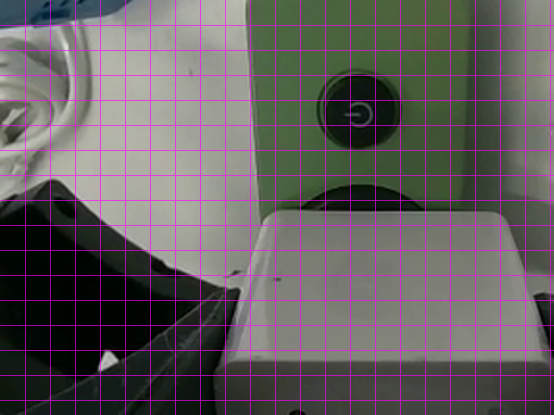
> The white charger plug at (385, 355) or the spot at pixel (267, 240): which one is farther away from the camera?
the spot at pixel (267, 240)
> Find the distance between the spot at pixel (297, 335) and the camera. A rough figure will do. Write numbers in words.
one hundred twenty-one millimetres
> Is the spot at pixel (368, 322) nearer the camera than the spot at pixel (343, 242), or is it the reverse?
the spot at pixel (368, 322)
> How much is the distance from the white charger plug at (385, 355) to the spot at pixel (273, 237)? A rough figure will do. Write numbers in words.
forty-four millimetres
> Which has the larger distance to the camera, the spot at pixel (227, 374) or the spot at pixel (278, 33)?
the spot at pixel (278, 33)
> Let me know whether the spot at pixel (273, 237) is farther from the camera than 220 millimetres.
no
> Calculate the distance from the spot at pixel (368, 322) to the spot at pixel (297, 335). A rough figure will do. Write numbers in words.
twelve millimetres
